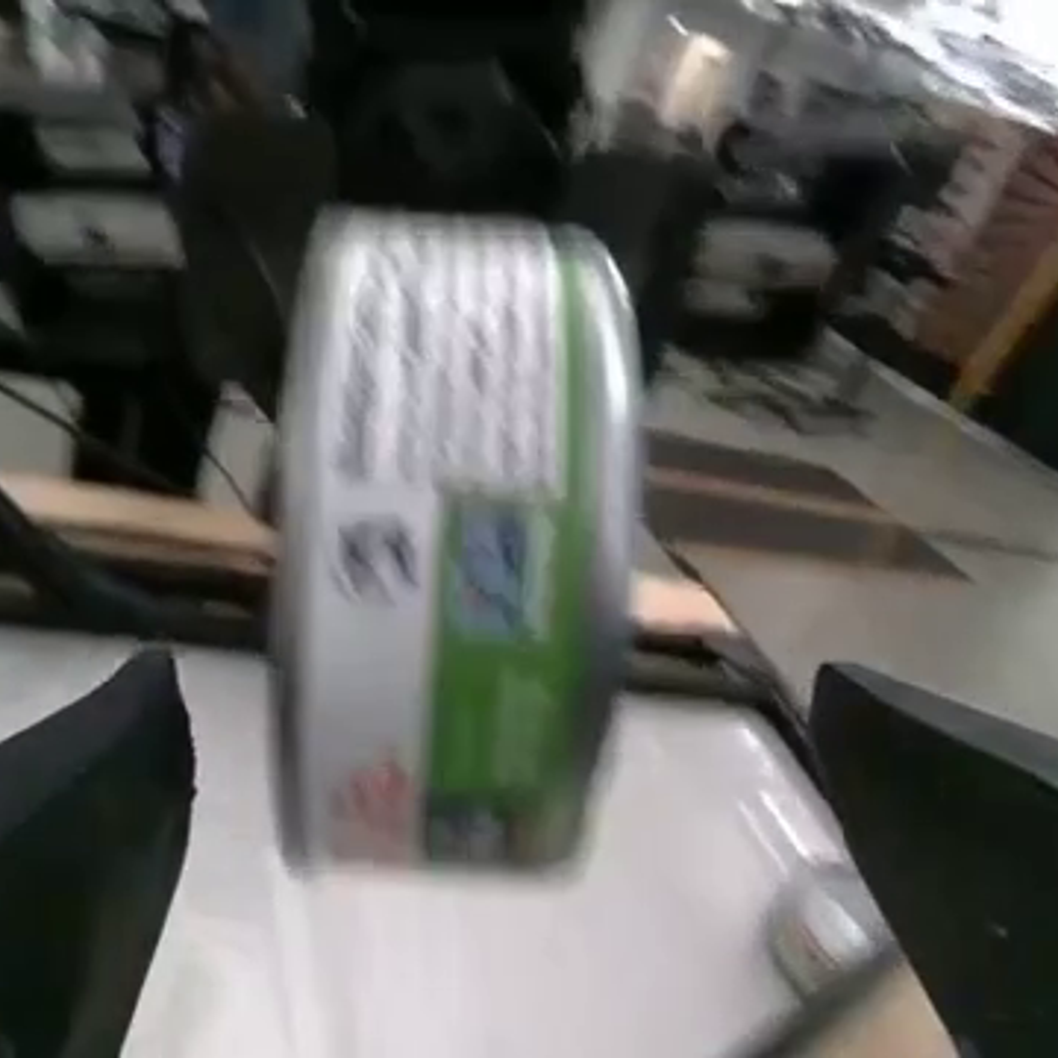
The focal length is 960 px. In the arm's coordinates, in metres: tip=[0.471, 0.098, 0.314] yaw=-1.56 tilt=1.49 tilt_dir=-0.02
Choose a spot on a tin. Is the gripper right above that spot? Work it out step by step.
Tin: at (451, 545)
Where the gripper would land: (526, 695)
Offset right in the picture: about -0.015 m
Offset up in the picture: about -0.002 m
Picture right, in the arm's axes = (cos(yaw), sin(yaw)) = (cos(-1.56), sin(-1.56)) = (0.011, -1.000)
Picture up, in the arm's axes = (-sin(yaw), cos(yaw)) = (1.000, 0.011)
Move = offset right * picture right + offset up * picture up = -0.015 * (0.011, -1.000) + (-0.002) * (1.000, 0.011) = (-0.002, 0.015) m
Target = tip + move = (0.471, 0.098) + (-0.002, 0.015) = (0.469, 0.113) m
Distance to move = sqrt((-0.002)^2 + 0.015^2) = 0.015 m
Lined up (within 0.02 m)? 0.015 < 0.02, so yes
